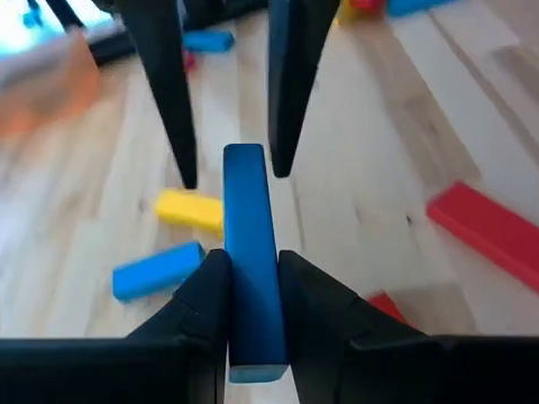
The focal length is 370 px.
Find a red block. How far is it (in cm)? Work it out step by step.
Pixel: (518, 246)
Edge pixels: (496, 264), (526, 220)
Size in the image = sqrt((526 - 496)^2 + (264 - 220)^2) = 53 px
Actual size: about 3.1 cm
Depth = focal length * actual size / size in the image = 370 * 3.1 / 53 = 21.6 cm
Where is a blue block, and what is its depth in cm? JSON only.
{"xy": [256, 342], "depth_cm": 8.7}
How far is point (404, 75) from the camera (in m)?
0.345
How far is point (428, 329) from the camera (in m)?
0.208
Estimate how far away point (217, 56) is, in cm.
48.2
